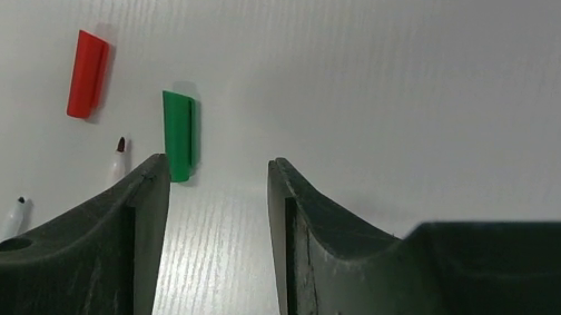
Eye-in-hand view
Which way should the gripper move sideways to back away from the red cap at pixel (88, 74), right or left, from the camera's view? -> right
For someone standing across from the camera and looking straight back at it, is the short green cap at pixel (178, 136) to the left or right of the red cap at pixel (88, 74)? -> left
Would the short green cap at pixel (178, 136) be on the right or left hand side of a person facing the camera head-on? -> right
